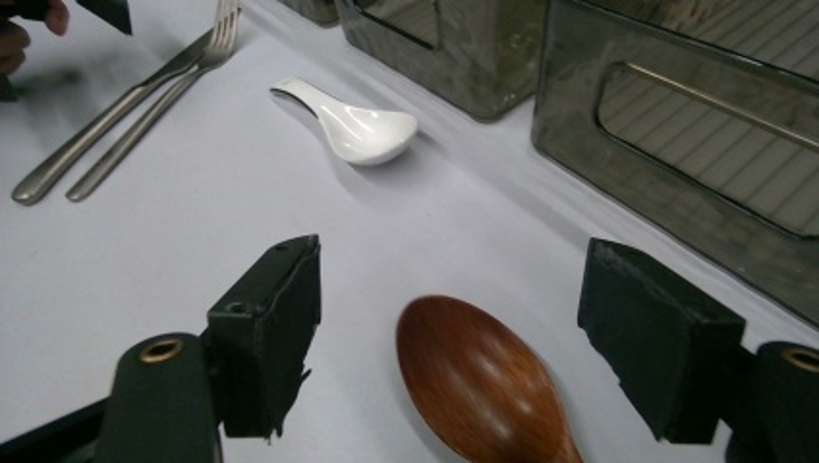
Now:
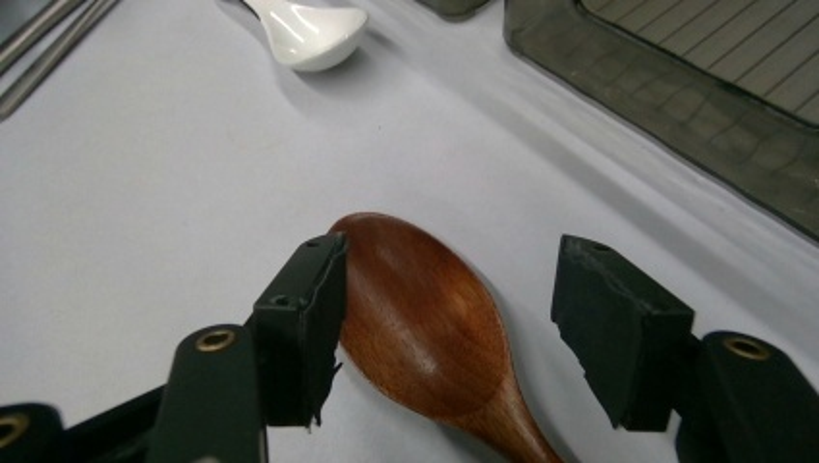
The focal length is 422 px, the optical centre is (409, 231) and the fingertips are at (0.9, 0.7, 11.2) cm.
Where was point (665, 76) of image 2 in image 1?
[666, 180]
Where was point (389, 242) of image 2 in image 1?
[454, 320]
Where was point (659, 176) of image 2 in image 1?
[671, 261]
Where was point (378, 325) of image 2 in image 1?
[446, 392]
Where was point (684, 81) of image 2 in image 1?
[683, 185]
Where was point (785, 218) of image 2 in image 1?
[779, 301]
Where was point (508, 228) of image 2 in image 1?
[549, 307]
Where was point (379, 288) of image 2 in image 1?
[445, 359]
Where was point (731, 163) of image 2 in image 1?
[731, 253]
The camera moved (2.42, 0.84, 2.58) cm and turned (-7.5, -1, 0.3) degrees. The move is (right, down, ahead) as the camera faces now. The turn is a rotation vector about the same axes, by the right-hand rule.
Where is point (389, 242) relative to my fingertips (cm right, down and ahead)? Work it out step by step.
Match in image 1: (454, 320)
Lens distortion: small
Corrected for the turn = (454, 320) rotated by (7.5, 1, -0.3) degrees = (461, 263)
Parallax in x = 461 − 389 = 72 px
Pixels from centre = 461 − 409 = 52 px
Depth = (focal length × move right − pixels from centre × move ahead) / parallax = (422 × 2.42 − 52 × 2.58) / 72 = (1021.24 − 134.16) / 72 = 887.08 / 72 = 12.3 cm
Right of the camera = (x − centre x) × depth / focal length = (389 − 409) × 12.3 / 422 = -0.6 cm
Down from the camera = (y − centre y) × depth / focal length = (242 − 231) × 12.3 / 422 = 0.3 cm
From the fingertips = (right, down, depth) − fingertips = (-0.6, 0.3, 12.3) − (0.9, 0.7, 11.2) = (-1.5, -0.4, 1.1) cm
Between the fingers? maybe
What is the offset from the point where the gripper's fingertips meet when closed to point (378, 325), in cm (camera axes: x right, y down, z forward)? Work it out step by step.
Match in image 1: (446, 392)
Lens distortion: small
Corrected for the turn = (446, 392) rotated by (7.5, 1, -0.3) degrees = (452, 331)
Parallax in x = 452 − 378 = 74 px
Pixels from centre = 452 − 409 = 43 px
Depth = (focal length × move right − pixels from centre × move ahead) / parallax = (422 × 2.42 − 43 × 2.58) / 74 = (1021.24 − 110.94) / 74 = 910.3 / 74 = 12.3 cm
Right of the camera = (x − centre x) × depth / focal length = (378 − 409) × 12.3 / 422 = -0.9 cm
Down from the camera = (y − centre y) × depth / focal length = (325 − 231) × 12.3 / 422 = 2.7 cm
From the fingertips = (right, down, depth) − fingertips = (-0.9, 2.7, 12.3) − (0.9, 0.7, 11.2) = (-1.8, 2.0, 1.1) cm
Between the fingers? no
